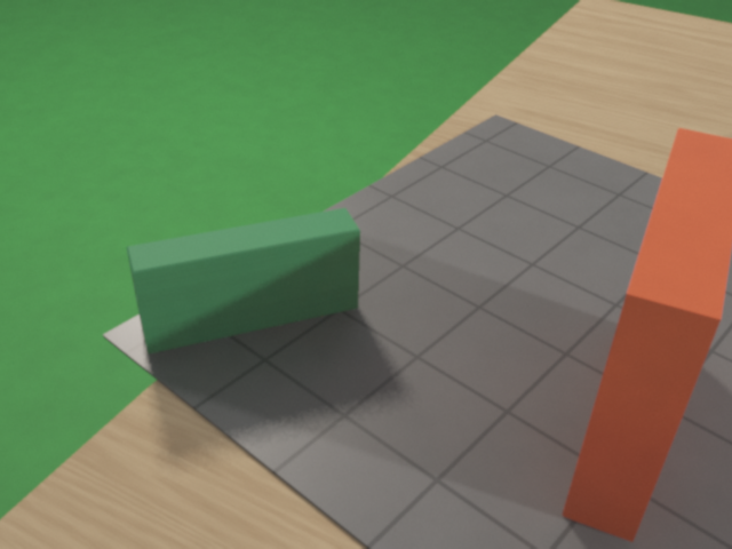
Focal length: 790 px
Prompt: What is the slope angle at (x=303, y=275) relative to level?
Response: About 90°.

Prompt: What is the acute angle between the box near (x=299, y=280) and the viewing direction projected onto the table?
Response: About 68°.

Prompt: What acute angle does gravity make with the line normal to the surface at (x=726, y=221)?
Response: About 0°.

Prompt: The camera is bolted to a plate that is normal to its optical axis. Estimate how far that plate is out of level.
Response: About 53°.

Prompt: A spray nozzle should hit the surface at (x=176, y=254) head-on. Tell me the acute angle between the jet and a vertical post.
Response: About 0°.

